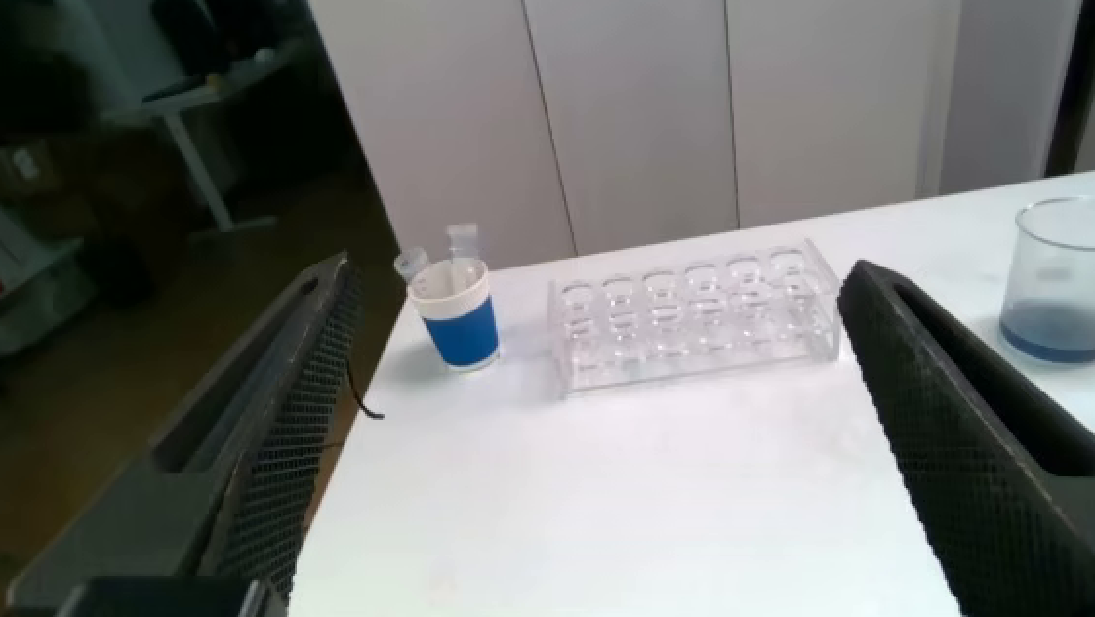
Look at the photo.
- What's the end-to-end length of the white-and-blue paper cup?
- 10.7 cm
- Edge to edge, how wide is the white-and-blue paper cup?
- 6.3 cm
- Quick one: depth of the white-and-blue paper cup?
- 57.6 cm
